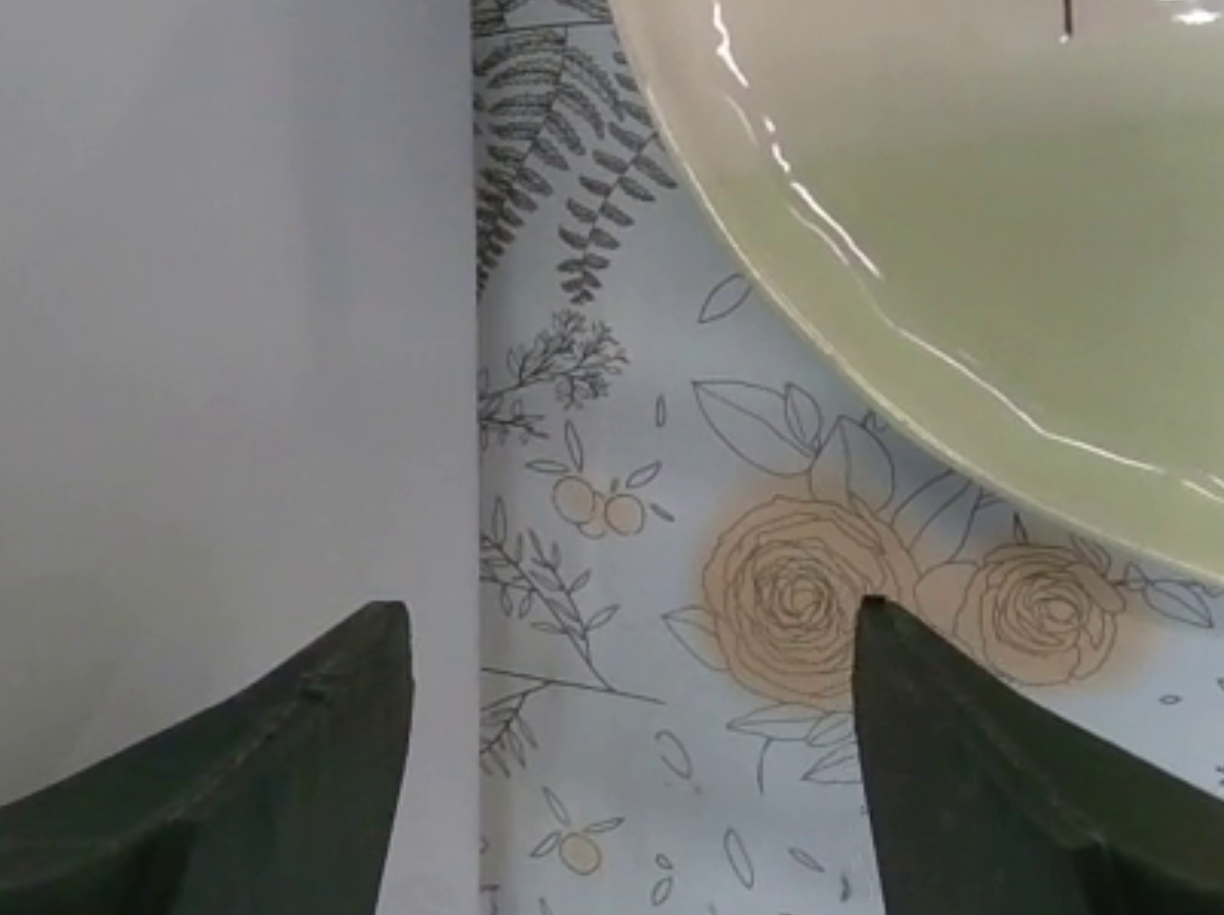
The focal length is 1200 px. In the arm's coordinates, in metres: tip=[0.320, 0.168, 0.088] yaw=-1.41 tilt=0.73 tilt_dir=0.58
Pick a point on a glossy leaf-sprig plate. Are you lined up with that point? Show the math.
Glossy leaf-sprig plate: at (1140, 89)
Spot straight below the gripper: (777, 499)
Gap right in the picture ≈ 0.055 m
Gap up in the picture ≈ 0.066 m
Picture right, in the arm's axes = (cos(yaw), sin(yaw)) = (cos(-1.41), sin(-1.41)) = (0.160, -0.987)
Picture up, in the arm's axes = (-sin(yaw), cos(yaw)) = (0.987, 0.160)
Move = gap right × picture right + gap up × picture up = 0.055 × (0.160, -0.987) + 0.066 × (0.987, 0.160) = (0.074, -0.044) m
New position = tip + move = (0.320, 0.168) + (0.074, -0.044) = (0.394, 0.124) m
Length of the move = √(0.074² + (-0.044)²) = 0.086 m
Lined up (within 0.02 m)? 0.086 ≥ 0.02, so no
